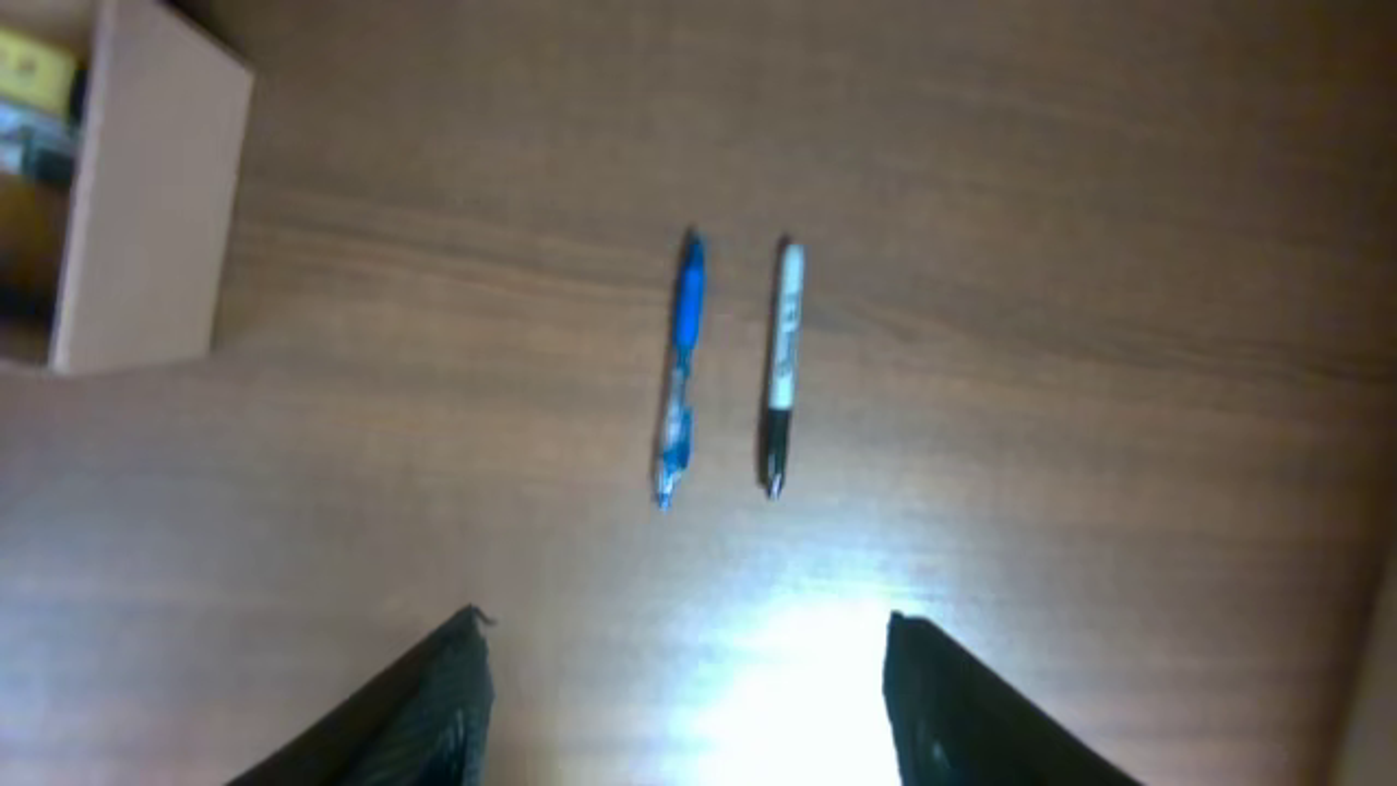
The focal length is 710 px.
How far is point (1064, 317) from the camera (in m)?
0.416
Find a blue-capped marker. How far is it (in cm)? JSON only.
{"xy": [677, 429], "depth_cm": 37.8}
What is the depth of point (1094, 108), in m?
0.400
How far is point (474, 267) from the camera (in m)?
0.353
